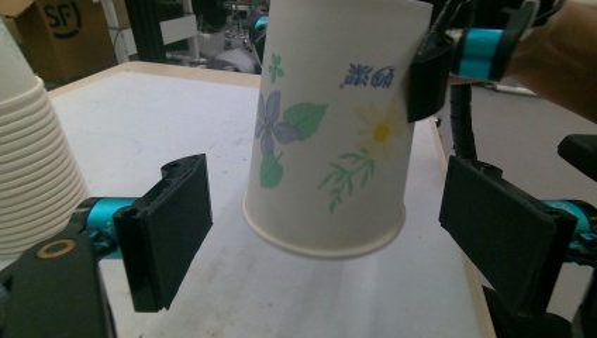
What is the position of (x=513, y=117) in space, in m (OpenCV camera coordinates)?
(1.317, -0.314, 1.862)

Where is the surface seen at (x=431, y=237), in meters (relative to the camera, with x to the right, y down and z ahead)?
(0.102, 0.053, 0.234)

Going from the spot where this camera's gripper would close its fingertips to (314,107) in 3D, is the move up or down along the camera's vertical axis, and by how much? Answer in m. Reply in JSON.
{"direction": "up", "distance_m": 0.025}

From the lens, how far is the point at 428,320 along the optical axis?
0.179m

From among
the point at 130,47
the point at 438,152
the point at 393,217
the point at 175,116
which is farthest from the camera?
the point at 130,47

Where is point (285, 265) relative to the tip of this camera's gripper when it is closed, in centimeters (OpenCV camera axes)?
(-1.9, 5.8, 9.3)

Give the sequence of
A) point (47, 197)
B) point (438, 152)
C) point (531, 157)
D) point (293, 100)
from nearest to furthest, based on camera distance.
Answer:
1. point (293, 100)
2. point (47, 197)
3. point (438, 152)
4. point (531, 157)

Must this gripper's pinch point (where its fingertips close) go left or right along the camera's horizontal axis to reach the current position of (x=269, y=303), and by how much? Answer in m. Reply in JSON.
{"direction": "left", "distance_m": 0.027}

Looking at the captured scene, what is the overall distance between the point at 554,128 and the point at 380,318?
6.988ft

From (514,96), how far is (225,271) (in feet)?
8.518

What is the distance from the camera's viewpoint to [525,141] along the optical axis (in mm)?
1602

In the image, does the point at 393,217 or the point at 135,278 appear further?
the point at 393,217

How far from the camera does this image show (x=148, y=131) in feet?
1.147

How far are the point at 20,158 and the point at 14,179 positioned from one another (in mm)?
13

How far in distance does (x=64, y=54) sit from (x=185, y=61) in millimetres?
810

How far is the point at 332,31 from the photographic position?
8.1 centimetres

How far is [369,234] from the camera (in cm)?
10.6

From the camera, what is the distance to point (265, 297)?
18.7 centimetres

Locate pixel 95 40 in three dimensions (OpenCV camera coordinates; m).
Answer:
(-1.430, -0.903, 2.127)

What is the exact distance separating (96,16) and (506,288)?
8.852 ft

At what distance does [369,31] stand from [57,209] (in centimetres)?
23.2

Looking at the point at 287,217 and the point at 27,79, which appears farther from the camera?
the point at 27,79

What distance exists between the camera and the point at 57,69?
80.45 inches

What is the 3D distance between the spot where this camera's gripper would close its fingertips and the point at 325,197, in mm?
16

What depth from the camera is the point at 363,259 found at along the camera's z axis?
0.214 metres

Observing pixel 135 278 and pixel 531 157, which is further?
pixel 531 157

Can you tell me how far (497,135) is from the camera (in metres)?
1.645
